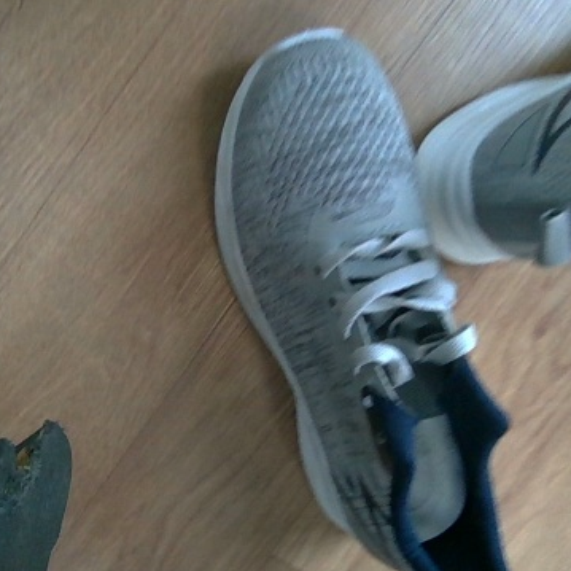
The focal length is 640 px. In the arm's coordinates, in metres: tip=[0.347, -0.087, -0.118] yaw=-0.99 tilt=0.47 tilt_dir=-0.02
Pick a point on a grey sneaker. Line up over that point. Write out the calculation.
Grey sneaker: pixel (345, 291)
Going straight down, the gripper lands at: (152, 290)
Offset right in the image: about 0.063 m
Offset up in the image: about 0.010 m
Image right, in the arm's axes = (cos(yaw), sin(yaw)) = (cos(-0.99), sin(-0.99)) = (0.549, -0.836)
Image up, in the arm's axes = (-sin(yaw), cos(yaw)) = (0.836, 0.549)
Move = offset right * image right + offset up * image up = 0.063 * (0.549, -0.836) + 0.010 * (0.836, 0.549) = (0.043, -0.047) m
Goal = tip + move = (0.347, -0.087) + (0.043, -0.047) = (0.390, -0.134) m
Distance to move = sqrt(0.043^2 + (-0.047)^2) = 0.064 m
Lined up to begin with (within 0.02 m)? 0.064 >= 0.02, so no
